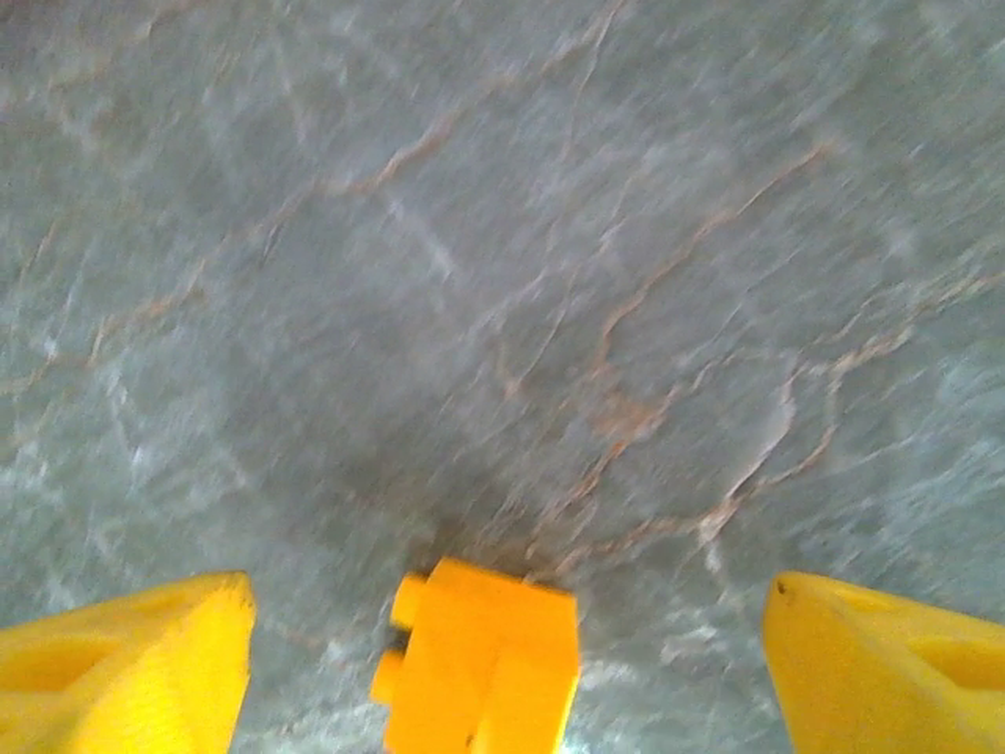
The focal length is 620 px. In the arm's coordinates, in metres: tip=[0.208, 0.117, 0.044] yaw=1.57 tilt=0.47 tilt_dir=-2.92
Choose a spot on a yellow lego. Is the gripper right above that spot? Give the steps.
Yellow lego: at (484, 668)
Going straight down, the gripper lands at: (528, 545)
Gap right in the picture ≈ -0.005 m
Gap up in the picture ≈ -0.012 m
Picture right, in the arm's axes = (cos(yaw), sin(yaw)) = (cos(1.57), sin(1.57)) = (0.001, 1.000)
Picture up, in the arm's axes = (-sin(yaw), cos(yaw)) = (-1.000, 0.001)
Move = gap right × picture right + gap up × picture up = -0.005 × (0.001, 1.000) + (-0.012) × (-1.000, 0.001) = (0.012, -0.005) m
Goal = tip + move = (0.208, 0.117) + (0.012, -0.005) = (0.220, 0.112) m
Length of the move = √(0.012² + (-0.005)²) = 0.013 m
Lined up (within 0.02 m)? 0.013 < 0.02, so yes
